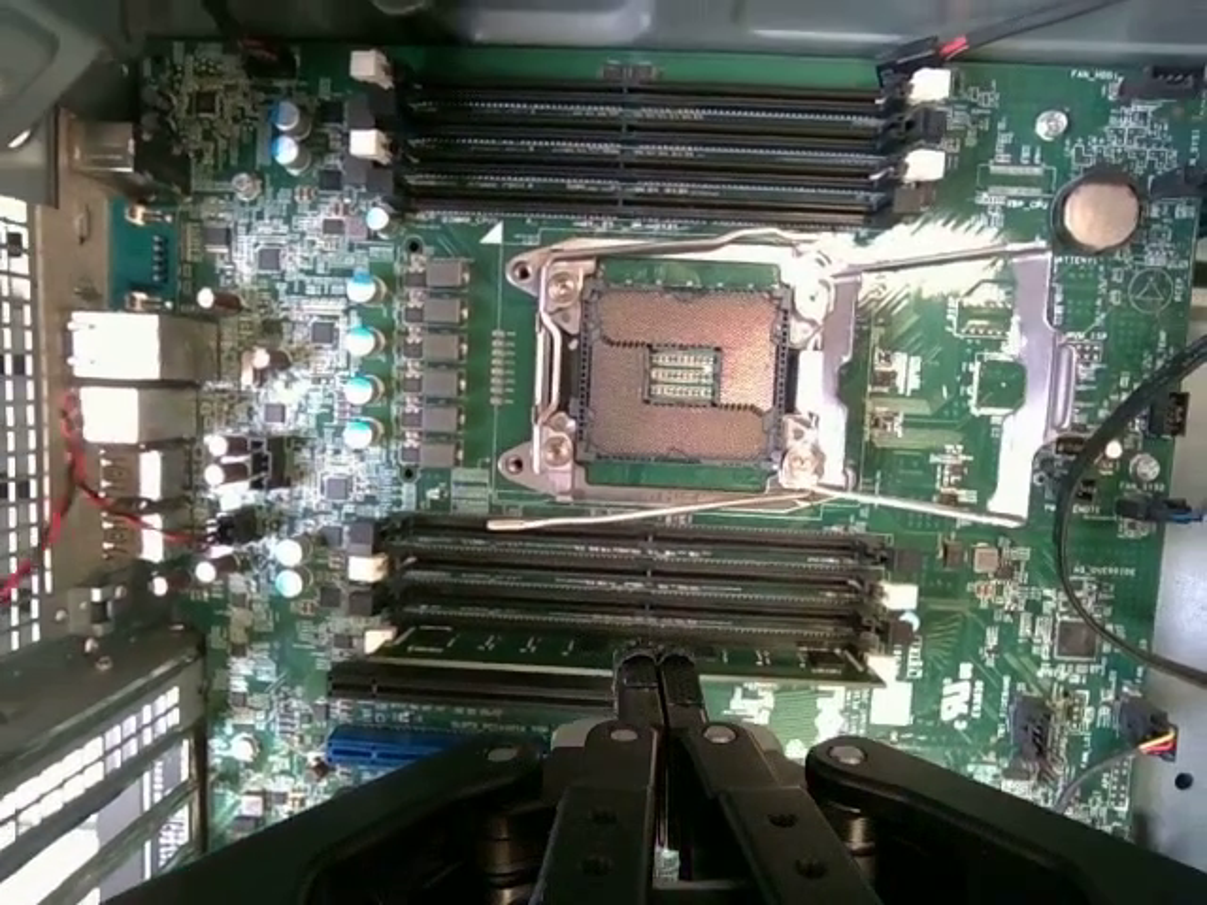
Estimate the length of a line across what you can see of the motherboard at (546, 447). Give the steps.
Actual size ≈ 26.4 cm
Edges: (94, 441), (1074, 454)
Size in the image = √((1074 - 94)² + (454 - 441)²) = 980 px
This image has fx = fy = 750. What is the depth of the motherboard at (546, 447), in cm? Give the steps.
Depth = focal length · actual size / size in the image = 750 · 26.4 / 980 = 20.2 cm
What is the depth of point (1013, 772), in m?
0.221
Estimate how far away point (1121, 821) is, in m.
0.221
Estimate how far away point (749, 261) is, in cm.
21.0
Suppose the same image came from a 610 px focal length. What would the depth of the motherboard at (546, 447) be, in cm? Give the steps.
Depth = focal length · actual size / size in the image = 610 · 26.4 / 980 = 16.4 cm
